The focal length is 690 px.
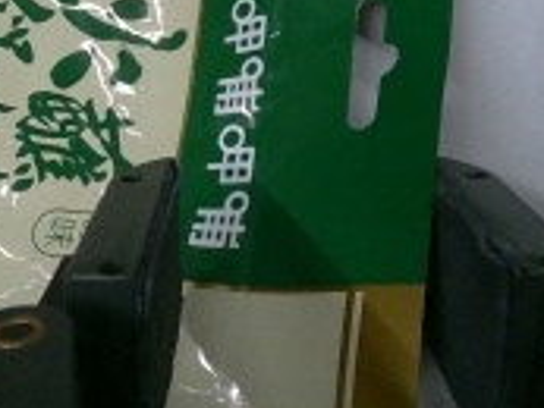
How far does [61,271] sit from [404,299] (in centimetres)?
4.2

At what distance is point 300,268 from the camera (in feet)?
0.345

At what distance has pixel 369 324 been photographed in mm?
92

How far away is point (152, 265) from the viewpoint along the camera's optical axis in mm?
75

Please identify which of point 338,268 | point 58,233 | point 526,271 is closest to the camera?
point 526,271

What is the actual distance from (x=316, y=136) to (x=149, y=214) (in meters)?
0.038

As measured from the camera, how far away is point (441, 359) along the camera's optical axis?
90 mm

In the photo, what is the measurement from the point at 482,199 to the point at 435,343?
0.065 feet

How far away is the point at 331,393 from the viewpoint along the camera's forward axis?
99 mm

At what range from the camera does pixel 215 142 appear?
0.396ft

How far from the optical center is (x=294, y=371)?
0.101 meters

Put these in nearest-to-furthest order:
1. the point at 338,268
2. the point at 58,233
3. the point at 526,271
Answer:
the point at 526,271 < the point at 338,268 < the point at 58,233

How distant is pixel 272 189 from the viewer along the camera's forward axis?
11.2 cm

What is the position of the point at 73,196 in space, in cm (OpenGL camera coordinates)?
(-3.7, 0.2, -12.7)

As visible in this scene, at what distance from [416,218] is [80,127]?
7.2cm

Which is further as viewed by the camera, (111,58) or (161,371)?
(111,58)

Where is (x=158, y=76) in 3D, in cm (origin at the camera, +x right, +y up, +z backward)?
(-2.2, 2.5, -13.2)

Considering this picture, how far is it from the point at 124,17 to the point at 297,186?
5.4 cm

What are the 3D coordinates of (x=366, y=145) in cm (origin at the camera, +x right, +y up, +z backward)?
(1.4, 0.9, -10.7)

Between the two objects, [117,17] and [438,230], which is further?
[117,17]

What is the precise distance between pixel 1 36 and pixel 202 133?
1.86 inches

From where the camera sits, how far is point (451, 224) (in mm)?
83
